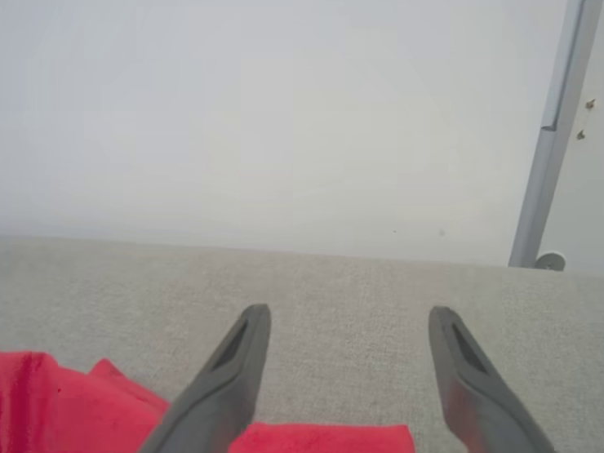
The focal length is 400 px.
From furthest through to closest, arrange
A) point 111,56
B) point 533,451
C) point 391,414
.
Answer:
1. point 111,56
2. point 391,414
3. point 533,451

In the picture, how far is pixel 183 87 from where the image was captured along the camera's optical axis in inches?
21.22

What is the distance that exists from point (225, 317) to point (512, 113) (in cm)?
39.9

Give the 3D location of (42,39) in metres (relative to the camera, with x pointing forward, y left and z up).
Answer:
(0.544, 0.327, 0.236)

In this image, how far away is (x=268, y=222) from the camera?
607 millimetres

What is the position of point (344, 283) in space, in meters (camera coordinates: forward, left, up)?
(0.372, -0.039, -0.054)

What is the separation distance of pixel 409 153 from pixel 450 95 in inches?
3.29

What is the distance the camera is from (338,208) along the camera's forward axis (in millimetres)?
573

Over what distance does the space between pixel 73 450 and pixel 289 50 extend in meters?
0.44

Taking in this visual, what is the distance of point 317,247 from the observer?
609mm

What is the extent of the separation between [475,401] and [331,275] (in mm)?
315

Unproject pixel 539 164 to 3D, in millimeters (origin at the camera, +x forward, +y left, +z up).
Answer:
(513, -317, 84)

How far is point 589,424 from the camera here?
222 millimetres

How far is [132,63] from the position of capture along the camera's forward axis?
0.54 metres

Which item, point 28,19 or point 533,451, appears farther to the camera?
point 28,19

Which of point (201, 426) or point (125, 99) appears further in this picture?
point (125, 99)

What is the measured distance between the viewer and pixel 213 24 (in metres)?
0.49

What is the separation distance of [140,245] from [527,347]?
0.40 meters

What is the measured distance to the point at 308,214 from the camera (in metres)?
0.59

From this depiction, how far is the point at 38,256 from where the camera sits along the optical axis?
462 millimetres

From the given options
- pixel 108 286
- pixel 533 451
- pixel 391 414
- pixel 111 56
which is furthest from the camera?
pixel 111 56

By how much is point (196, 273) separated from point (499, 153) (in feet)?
1.27

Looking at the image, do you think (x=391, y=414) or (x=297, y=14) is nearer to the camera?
(x=391, y=414)
